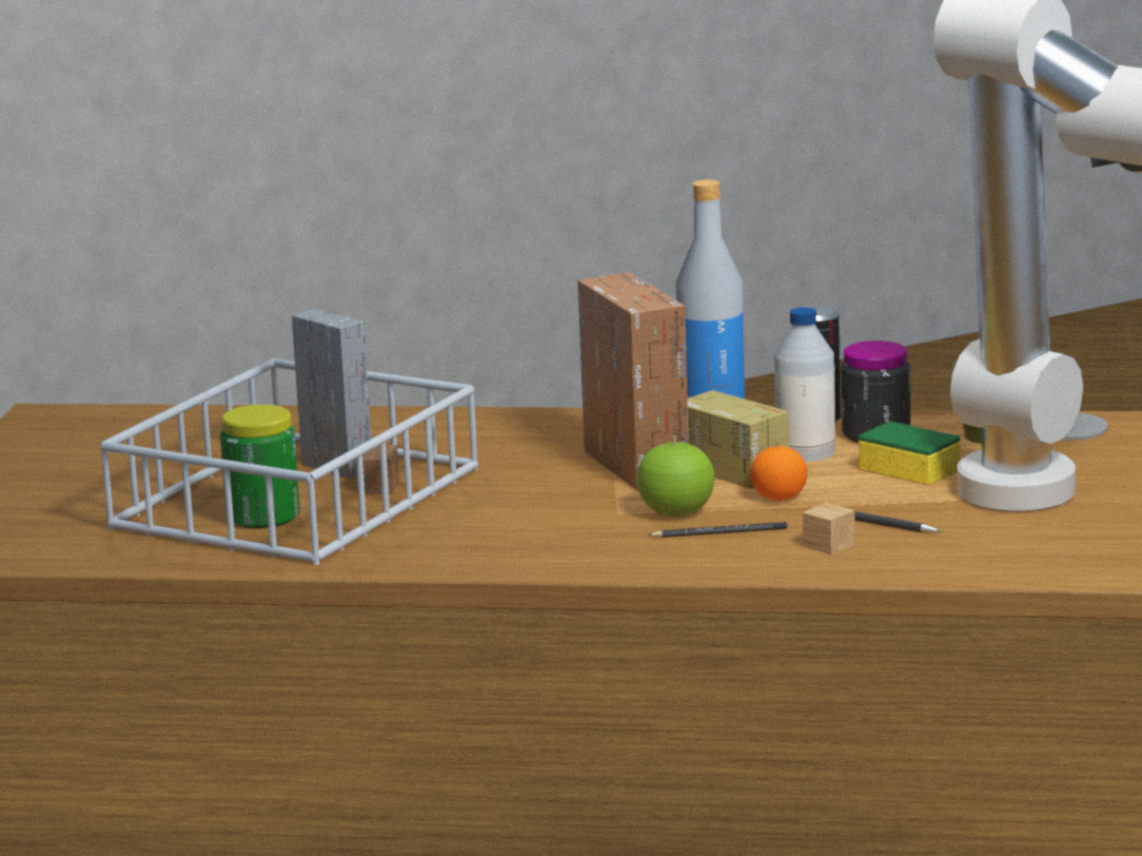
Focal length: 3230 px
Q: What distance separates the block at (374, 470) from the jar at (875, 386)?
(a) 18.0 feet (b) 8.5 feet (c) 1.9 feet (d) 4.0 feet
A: c
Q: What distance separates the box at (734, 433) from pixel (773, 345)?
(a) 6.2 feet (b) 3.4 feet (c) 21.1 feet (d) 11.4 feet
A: d
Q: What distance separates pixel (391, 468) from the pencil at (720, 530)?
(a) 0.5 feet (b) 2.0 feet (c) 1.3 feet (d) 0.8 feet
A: c
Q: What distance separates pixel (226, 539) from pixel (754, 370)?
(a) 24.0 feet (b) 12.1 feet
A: b
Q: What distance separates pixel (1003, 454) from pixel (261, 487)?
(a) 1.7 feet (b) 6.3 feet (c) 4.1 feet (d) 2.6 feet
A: d
